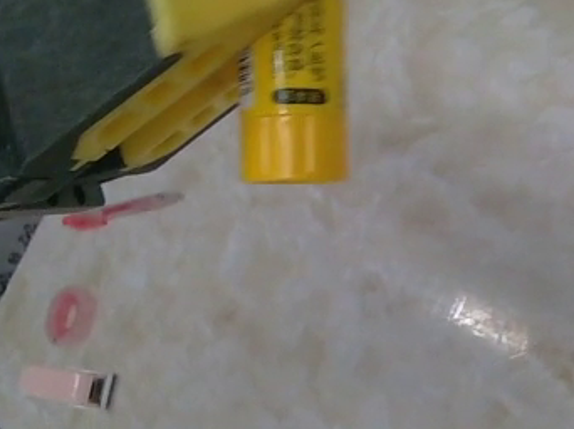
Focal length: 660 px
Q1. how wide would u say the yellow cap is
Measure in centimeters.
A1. 1.4

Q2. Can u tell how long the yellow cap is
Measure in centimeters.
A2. 2.3

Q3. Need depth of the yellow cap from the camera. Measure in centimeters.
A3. 14.3

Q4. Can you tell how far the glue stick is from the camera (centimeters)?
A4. 14.2

